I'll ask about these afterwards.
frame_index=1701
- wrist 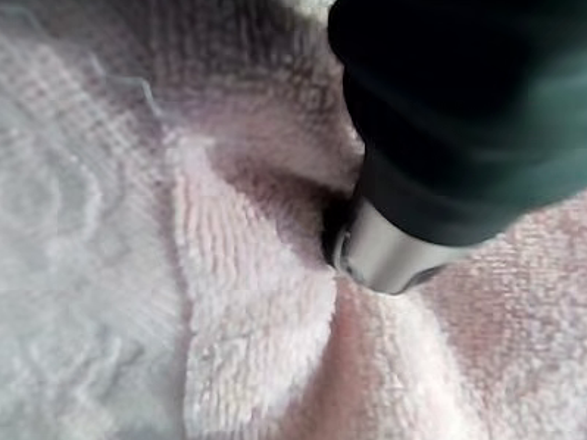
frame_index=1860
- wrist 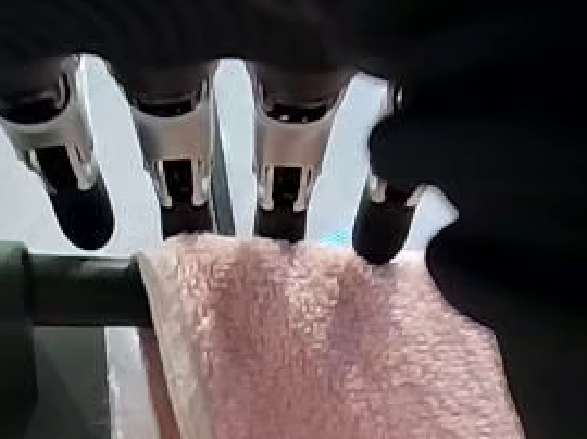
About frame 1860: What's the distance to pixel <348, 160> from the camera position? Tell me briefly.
About 27.8 centimetres from the camera.
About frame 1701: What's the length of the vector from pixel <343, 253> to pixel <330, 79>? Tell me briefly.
approx 3.3 centimetres
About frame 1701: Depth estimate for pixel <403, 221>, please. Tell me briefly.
It's roughly 7.4 centimetres from the lens.
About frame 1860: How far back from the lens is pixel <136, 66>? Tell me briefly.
Estimated at 9.0 centimetres.
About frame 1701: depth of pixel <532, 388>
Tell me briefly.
Close to 10.9 centimetres.
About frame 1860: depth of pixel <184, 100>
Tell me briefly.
Its depth is about 12.4 centimetres.
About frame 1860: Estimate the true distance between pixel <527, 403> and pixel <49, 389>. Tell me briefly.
It's about 15.2 centimetres.
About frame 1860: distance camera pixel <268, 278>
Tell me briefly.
Depth: 14.6 centimetres.
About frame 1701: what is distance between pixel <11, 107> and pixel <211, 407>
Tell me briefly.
Around 8.8 centimetres, point to point.
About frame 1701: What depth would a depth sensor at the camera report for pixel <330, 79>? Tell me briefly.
About 8.5 centimetres from the camera.
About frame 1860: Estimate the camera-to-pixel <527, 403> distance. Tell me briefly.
It's 6.1 centimetres away.
